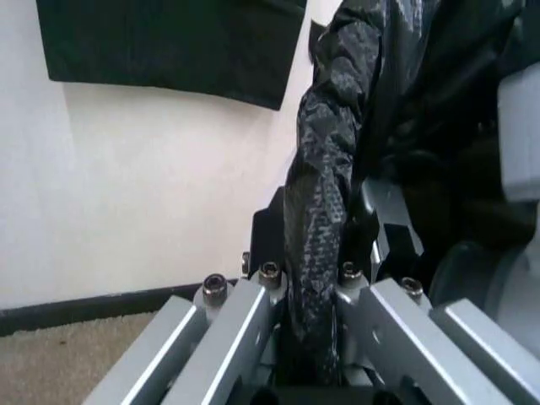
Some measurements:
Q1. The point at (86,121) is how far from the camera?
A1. 38.4 centimeters

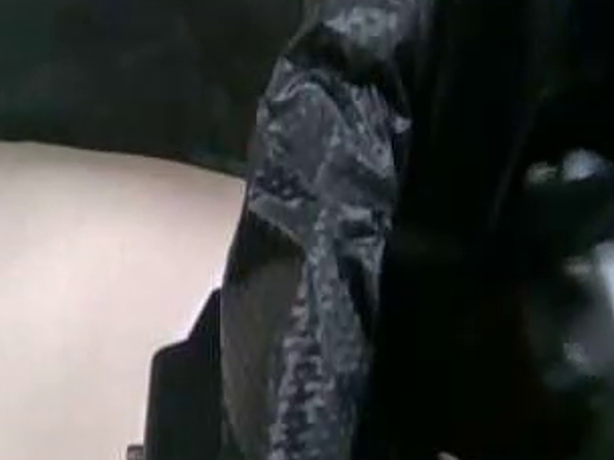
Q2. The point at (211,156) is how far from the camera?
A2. 45.3 centimeters

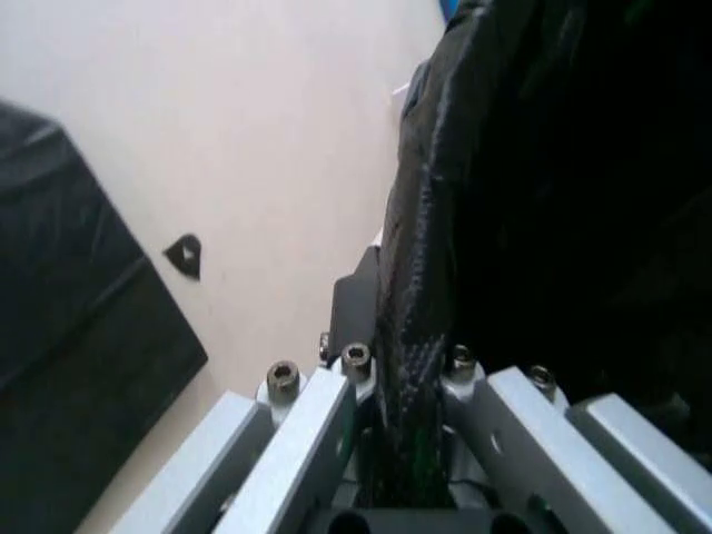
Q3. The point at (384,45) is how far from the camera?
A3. 102.9 centimeters

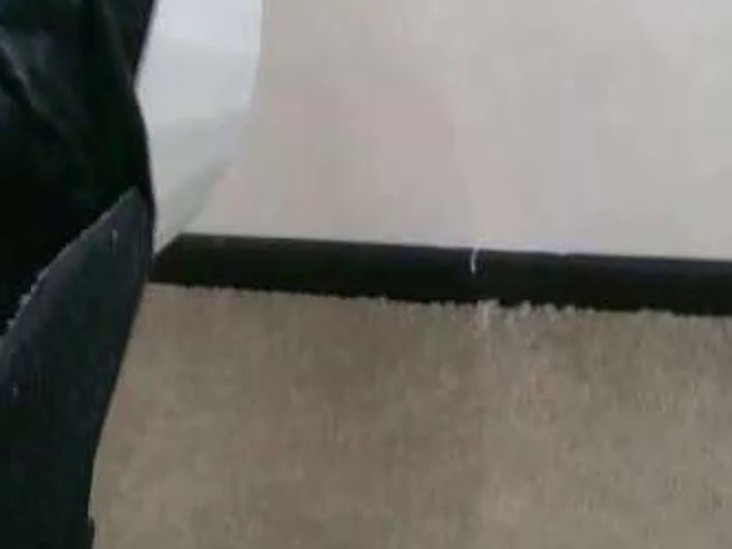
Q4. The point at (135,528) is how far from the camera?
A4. 60.5 centimeters

